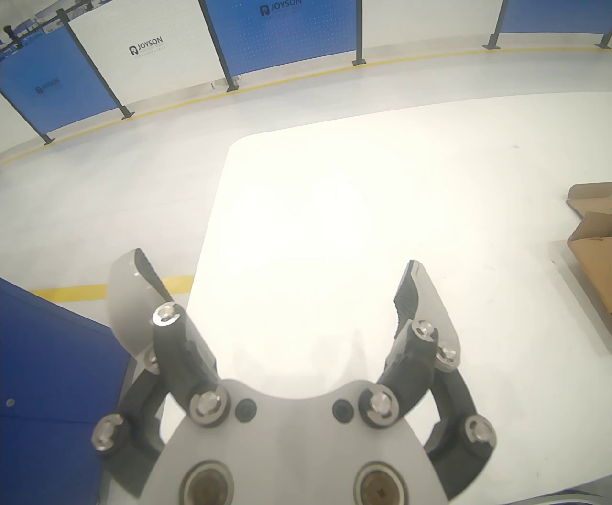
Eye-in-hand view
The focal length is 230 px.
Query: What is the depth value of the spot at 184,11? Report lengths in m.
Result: Approx. 2.14 meters.
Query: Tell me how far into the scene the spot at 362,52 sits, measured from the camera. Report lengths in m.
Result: Approx. 2.49 meters.
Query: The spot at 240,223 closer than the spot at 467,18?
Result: Yes.
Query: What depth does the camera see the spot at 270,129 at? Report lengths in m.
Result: Approx. 2.02 meters.
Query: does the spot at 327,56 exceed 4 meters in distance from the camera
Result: No.
